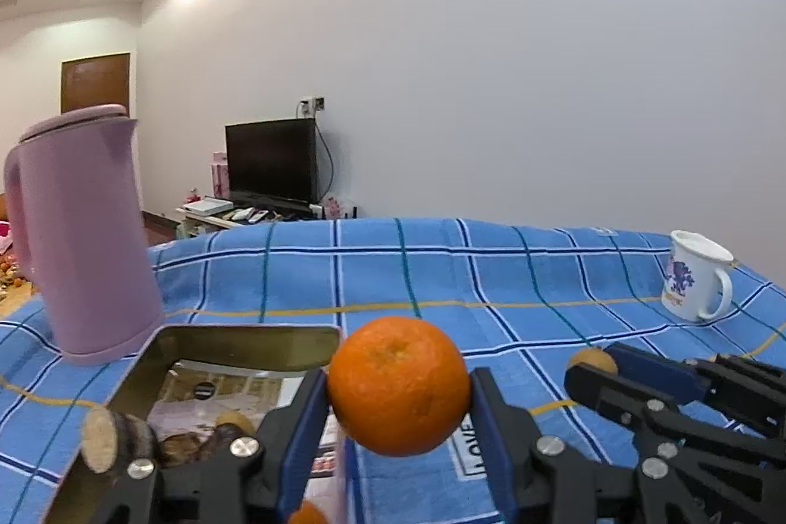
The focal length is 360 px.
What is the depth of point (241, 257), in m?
0.389
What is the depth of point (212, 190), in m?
2.471
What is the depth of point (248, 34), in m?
1.796
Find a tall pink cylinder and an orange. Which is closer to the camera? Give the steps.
Tall pink cylinder: at (99, 218), depth ~ 23.1 cm
Orange: at (400, 389), depth ~ 10.0 cm
Comparison: 10.0 < 23.1
Closer to the camera: orange
